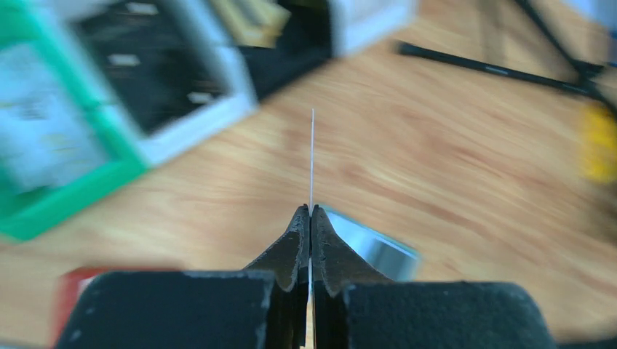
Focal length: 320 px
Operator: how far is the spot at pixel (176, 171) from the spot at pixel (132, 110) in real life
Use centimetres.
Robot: 7.3 centimetres
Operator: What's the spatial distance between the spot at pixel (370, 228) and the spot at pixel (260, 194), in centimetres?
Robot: 14.6 centimetres
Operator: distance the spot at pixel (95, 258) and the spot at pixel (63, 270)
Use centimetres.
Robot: 2.9 centimetres
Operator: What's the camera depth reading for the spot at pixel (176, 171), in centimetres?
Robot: 33.9 centimetres
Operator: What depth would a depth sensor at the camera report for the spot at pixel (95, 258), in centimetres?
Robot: 31.1 centimetres
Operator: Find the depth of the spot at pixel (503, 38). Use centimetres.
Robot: 49.2 centimetres
